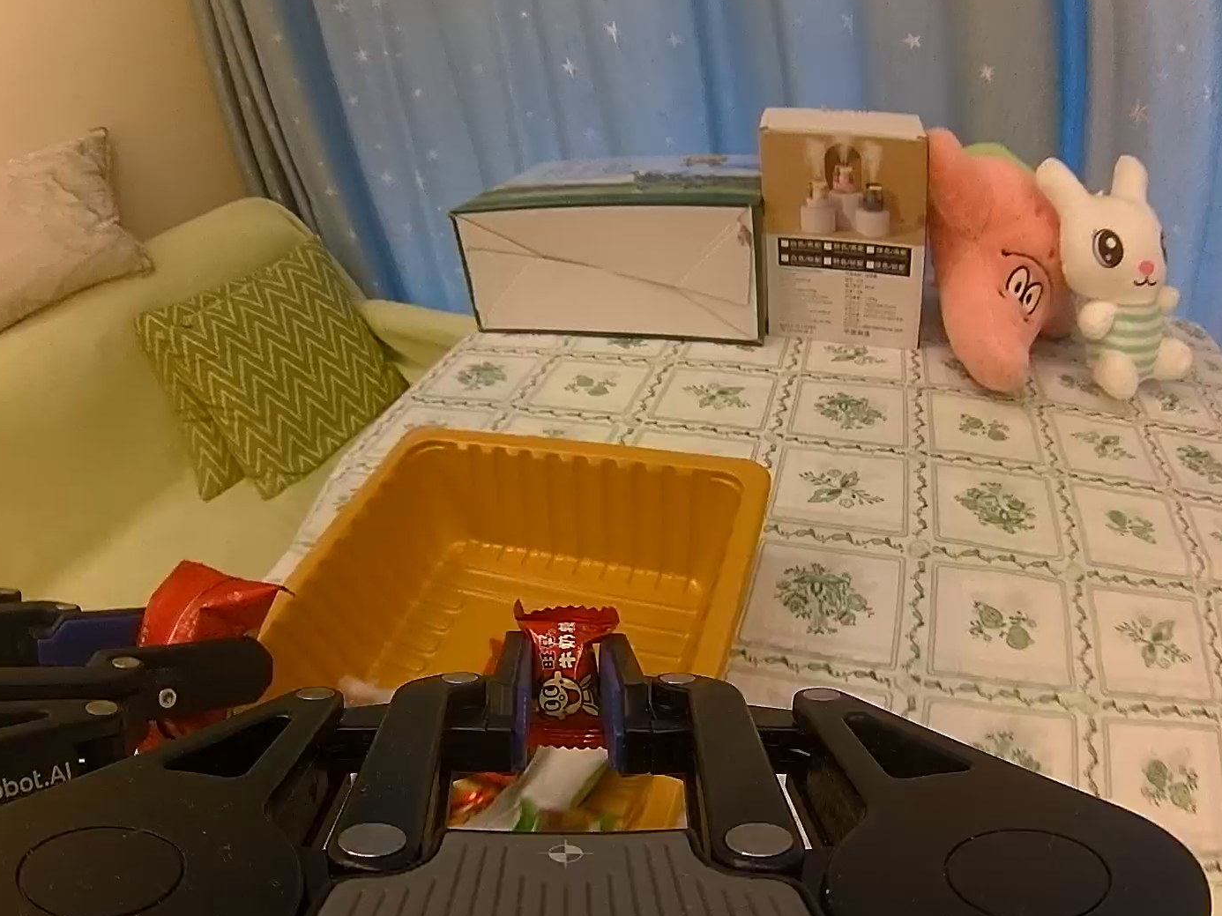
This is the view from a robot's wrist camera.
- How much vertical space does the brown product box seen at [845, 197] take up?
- approx. 17.8 centimeters
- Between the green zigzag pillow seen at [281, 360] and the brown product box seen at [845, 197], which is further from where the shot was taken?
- the green zigzag pillow
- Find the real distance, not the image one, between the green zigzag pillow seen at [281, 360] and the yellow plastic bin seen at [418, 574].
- approx. 86.6 centimeters
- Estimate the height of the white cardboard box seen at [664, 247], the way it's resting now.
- approx. 12.5 centimeters
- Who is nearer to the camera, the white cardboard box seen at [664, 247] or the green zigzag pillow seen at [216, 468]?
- the white cardboard box
